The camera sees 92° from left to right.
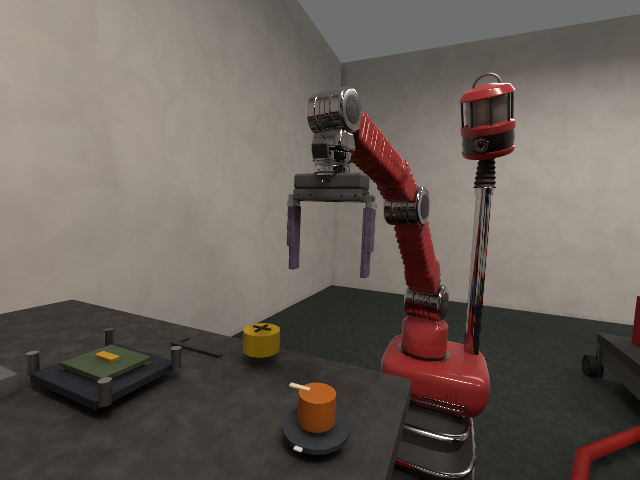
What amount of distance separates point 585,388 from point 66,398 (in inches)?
132.93

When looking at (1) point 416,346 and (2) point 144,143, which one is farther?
(2) point 144,143

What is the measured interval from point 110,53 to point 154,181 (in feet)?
2.717

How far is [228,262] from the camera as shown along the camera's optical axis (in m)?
3.147

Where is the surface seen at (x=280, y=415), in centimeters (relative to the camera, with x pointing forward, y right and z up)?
(61.3, -7.8, -34.7)

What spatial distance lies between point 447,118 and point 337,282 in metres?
3.382

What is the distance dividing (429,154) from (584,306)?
315.3 centimetres

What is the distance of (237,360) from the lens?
83.5 centimetres

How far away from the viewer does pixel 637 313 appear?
7.931 feet

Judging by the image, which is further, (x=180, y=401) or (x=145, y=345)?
(x=145, y=345)

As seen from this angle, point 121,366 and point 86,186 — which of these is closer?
point 121,366

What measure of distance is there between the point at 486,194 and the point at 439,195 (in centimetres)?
434.0

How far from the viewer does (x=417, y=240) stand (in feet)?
2.883

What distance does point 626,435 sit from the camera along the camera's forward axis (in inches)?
71.70

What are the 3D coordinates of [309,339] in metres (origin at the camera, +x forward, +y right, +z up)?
(3.274, -0.111, -1.050)

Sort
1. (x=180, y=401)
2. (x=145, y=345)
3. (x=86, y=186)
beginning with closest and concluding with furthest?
(x=180, y=401)
(x=145, y=345)
(x=86, y=186)

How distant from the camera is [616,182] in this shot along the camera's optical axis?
4.219m

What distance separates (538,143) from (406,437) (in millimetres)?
5060

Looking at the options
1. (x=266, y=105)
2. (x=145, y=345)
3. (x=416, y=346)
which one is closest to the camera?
(x=145, y=345)

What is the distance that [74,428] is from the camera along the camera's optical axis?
0.553 meters

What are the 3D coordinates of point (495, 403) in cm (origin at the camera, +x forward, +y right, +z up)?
(224.8, 127.1, -118.4)

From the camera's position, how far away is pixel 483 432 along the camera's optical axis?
6.333 ft

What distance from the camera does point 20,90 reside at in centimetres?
157.9
